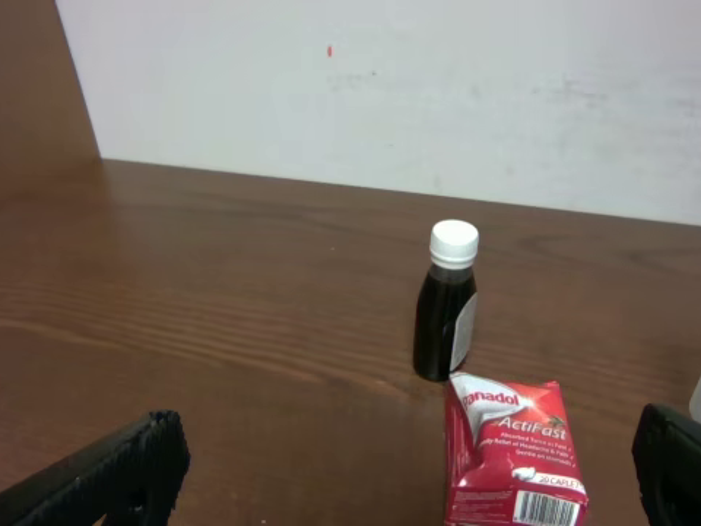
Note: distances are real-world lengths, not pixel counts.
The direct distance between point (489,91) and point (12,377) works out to 52 cm.
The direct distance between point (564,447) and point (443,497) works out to 7 cm.
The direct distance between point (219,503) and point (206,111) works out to 53 cm.
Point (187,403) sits 33 cm from the camera.
